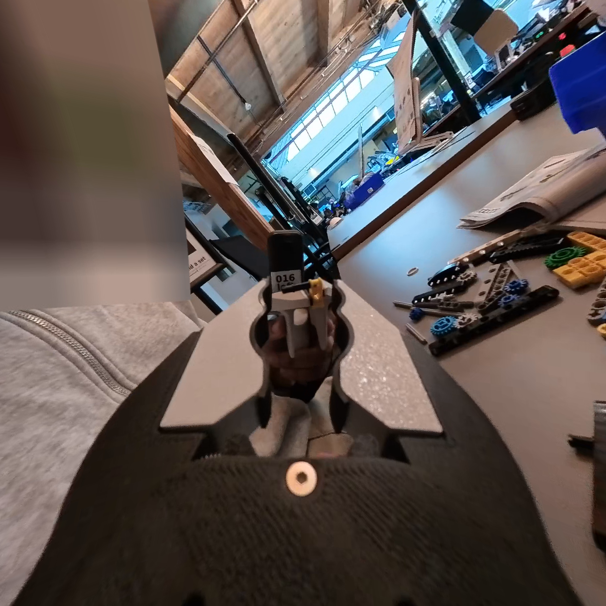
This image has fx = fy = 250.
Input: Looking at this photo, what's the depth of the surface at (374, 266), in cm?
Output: 50.9
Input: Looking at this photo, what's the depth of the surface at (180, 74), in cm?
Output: 307.8
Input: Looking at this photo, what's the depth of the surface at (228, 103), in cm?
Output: 420.9
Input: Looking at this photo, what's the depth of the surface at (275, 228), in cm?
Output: 221.6
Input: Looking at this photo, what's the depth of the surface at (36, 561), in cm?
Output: 11.1
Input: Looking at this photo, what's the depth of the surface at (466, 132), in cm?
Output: 96.9
